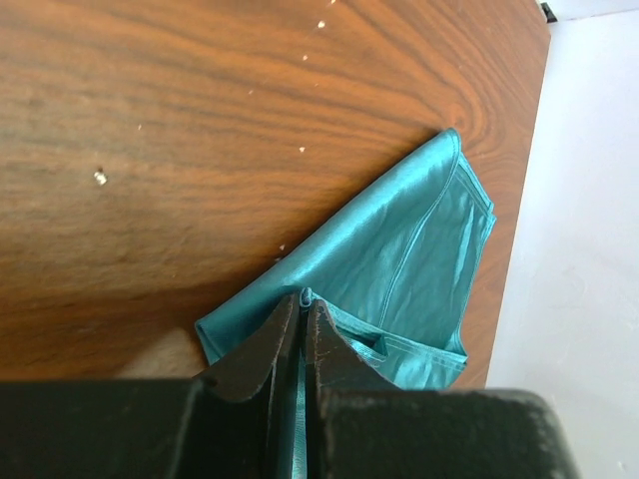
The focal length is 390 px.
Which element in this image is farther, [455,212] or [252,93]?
[455,212]

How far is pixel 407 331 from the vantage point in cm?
29.9

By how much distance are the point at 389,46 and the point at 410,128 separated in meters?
0.053

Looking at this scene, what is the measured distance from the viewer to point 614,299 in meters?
0.502

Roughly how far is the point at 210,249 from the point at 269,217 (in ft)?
0.102

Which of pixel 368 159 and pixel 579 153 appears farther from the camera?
pixel 579 153

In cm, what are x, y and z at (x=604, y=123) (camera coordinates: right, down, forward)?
(36.4, -15.6, 50.3)

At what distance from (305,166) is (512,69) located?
0.319 m

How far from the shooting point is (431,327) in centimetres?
33.6

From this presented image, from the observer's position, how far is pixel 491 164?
0.388m

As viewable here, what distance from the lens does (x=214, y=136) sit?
5.48 inches

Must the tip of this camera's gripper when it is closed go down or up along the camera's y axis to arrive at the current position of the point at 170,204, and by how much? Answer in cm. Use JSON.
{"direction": "up", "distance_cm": 3.7}

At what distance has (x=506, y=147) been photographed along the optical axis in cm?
41.8

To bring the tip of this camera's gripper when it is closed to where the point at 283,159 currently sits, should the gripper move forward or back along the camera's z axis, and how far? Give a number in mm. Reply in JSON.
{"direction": "forward", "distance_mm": 19}

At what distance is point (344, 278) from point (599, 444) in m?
0.539

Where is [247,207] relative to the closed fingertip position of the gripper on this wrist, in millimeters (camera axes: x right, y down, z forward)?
(-24, -39, 9)

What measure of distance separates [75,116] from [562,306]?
1.972 feet

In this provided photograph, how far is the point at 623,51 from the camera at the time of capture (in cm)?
48.9

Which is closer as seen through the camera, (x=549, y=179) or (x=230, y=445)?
(x=230, y=445)

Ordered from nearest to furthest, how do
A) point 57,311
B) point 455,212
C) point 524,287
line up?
point 57,311 < point 455,212 < point 524,287

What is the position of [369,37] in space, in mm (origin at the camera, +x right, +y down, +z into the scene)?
(23, -105, 198)

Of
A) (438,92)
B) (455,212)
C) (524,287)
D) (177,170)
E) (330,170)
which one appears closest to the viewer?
(177,170)

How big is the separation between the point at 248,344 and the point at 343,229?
10.0cm

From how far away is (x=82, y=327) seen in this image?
0.117 m

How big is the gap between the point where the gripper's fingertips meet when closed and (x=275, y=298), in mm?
16

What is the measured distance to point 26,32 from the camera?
94 millimetres

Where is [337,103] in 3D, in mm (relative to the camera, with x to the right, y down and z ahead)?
(6, -68, 189)
